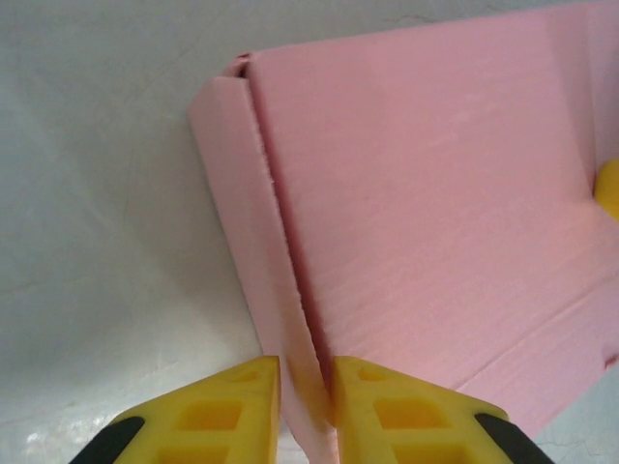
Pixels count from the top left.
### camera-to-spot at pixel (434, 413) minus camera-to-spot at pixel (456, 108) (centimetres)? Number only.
-3.5

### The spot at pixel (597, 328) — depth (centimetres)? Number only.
15.0

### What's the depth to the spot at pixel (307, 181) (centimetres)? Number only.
8.5

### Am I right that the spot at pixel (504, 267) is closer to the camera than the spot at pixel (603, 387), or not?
Yes

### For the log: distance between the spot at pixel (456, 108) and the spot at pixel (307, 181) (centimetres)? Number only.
4.8

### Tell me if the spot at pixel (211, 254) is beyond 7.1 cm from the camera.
Yes

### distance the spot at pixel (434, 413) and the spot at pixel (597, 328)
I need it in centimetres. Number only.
12.6

